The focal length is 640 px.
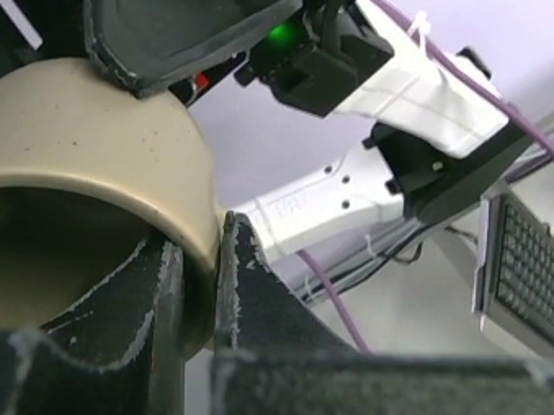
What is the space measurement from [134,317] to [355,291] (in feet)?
2.942

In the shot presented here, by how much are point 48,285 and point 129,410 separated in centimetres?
11.5

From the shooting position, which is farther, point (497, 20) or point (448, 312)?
point (448, 312)

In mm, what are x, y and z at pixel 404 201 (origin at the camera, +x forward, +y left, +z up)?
(537, -104, 6)

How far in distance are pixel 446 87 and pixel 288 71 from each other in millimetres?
156

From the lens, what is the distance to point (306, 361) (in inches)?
1.36

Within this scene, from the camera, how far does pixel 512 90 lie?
0.821 metres

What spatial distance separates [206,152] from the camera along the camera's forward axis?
0.480ft

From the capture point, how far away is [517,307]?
74.0cm

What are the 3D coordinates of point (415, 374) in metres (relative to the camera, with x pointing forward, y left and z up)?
(0.034, -0.007, -0.009)

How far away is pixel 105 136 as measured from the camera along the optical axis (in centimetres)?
11.7

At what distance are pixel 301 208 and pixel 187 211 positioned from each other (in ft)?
1.393

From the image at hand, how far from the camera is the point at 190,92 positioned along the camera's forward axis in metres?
0.214

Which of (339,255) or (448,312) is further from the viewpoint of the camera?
(448,312)

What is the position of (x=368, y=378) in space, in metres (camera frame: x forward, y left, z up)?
(0.034, -0.005, -0.009)

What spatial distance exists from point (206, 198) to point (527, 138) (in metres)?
0.412

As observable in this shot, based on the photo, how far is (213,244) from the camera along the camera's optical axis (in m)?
0.125

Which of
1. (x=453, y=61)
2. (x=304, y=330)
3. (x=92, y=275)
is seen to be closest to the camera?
(x=304, y=330)

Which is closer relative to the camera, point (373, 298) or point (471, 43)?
point (471, 43)

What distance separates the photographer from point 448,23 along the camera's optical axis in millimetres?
774

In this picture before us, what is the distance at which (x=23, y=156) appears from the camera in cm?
10.8

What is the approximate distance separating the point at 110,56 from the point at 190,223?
38mm

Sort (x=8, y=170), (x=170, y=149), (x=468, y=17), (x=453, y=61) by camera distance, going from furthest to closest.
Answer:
(x=468, y=17), (x=453, y=61), (x=170, y=149), (x=8, y=170)
